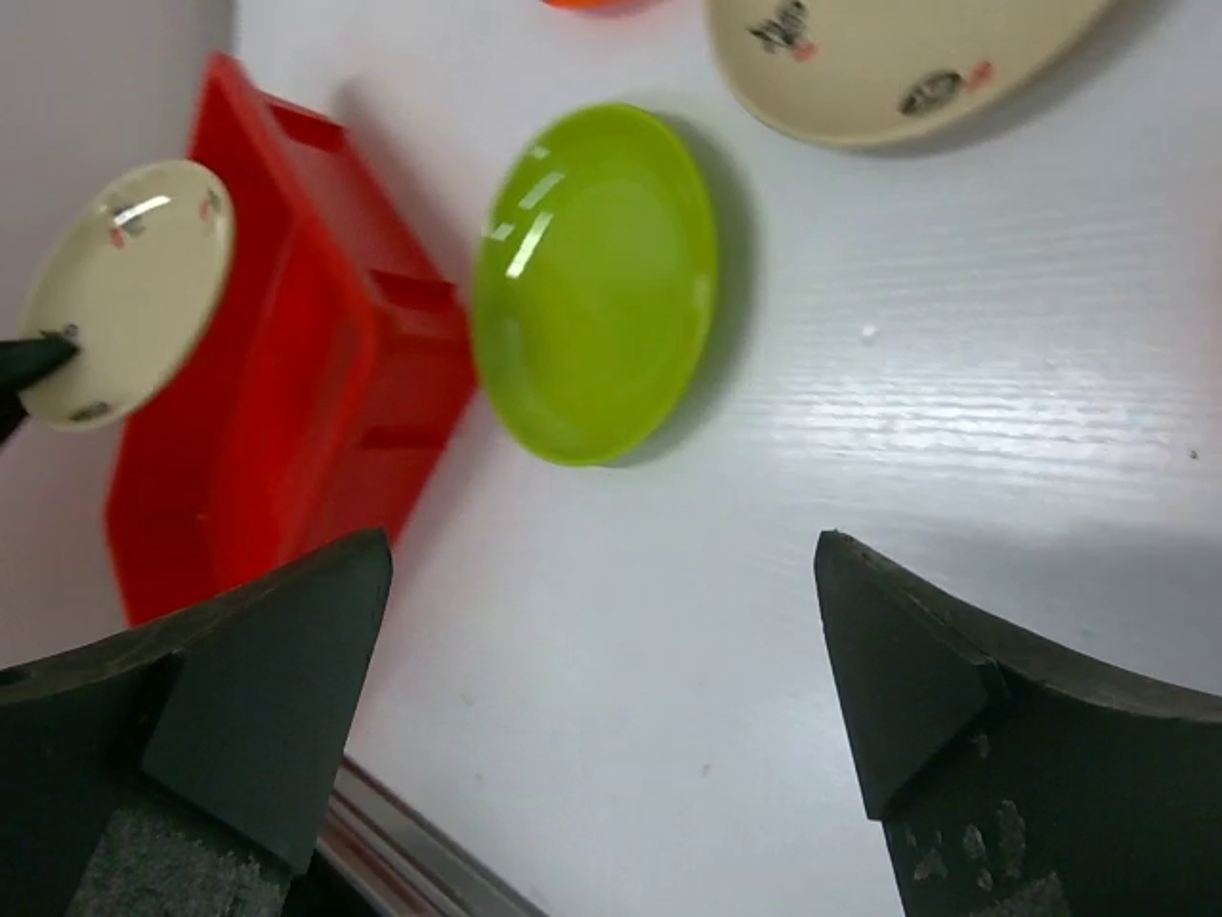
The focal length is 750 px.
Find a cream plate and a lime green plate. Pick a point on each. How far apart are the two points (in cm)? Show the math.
Cream plate: at (128, 285), depth ≈ 39.5 cm
Lime green plate: at (596, 276), depth ≈ 32.7 cm
Gap in the image plane ≈ 25.3 cm
Depth gap = 39.5 - 32.7 = 6.8 cm
Distance = √(gap in the image plane² + depth gap²) = √(25.3² + 6.8²) = 26.2 cm
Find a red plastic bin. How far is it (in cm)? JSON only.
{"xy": [298, 434], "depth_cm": 54.6}
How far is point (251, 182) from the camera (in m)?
0.511
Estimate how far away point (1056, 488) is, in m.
0.206
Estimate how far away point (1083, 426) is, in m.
0.202
